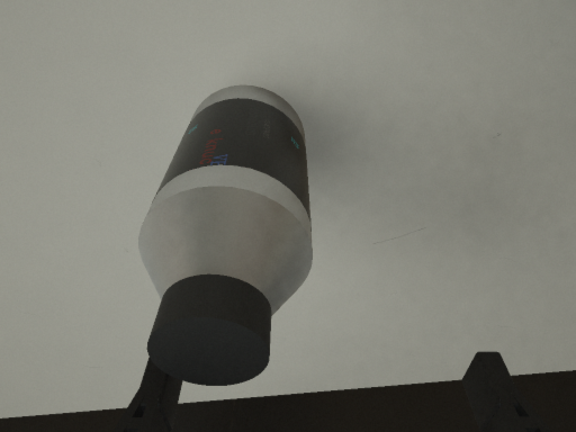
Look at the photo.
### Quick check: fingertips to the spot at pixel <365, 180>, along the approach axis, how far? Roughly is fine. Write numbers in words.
four inches

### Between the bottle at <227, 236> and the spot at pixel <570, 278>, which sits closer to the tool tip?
the bottle at <227, 236>

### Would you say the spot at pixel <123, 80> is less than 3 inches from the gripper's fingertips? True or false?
false

